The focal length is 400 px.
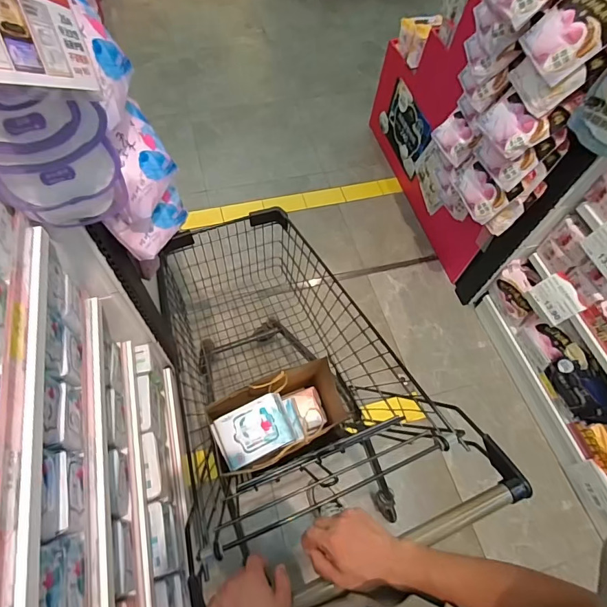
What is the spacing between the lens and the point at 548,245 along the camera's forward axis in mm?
1257

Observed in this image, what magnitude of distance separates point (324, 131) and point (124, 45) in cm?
111.0

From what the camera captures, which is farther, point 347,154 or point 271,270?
point 347,154

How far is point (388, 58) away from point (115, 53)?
144.3cm

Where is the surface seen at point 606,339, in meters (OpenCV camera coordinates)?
(0.856, 0.102, 1.137)

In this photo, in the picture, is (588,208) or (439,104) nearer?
(588,208)

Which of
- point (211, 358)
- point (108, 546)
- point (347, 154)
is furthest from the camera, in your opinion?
point (347, 154)

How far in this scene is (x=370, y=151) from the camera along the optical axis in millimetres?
1983

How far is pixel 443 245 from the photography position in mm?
1673

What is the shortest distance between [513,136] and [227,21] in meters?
2.00

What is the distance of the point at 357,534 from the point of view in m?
0.48

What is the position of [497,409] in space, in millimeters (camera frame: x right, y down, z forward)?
(701, 381, 1457)

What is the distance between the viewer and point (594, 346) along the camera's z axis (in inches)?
46.24

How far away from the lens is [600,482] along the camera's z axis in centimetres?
119.9

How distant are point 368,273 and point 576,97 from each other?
89.6 cm

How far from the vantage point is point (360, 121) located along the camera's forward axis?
6.688 feet

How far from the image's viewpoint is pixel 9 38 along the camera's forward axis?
0.37 metres

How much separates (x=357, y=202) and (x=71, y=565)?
159.8cm

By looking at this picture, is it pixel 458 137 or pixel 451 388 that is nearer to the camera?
pixel 458 137

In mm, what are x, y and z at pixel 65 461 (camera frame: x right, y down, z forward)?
(-383, 254, 644)

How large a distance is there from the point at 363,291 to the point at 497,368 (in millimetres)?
574

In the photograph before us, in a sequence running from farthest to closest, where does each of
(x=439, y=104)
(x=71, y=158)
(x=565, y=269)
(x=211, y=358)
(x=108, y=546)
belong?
(x=439, y=104) → (x=565, y=269) → (x=211, y=358) → (x=108, y=546) → (x=71, y=158)

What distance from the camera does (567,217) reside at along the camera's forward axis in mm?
1162
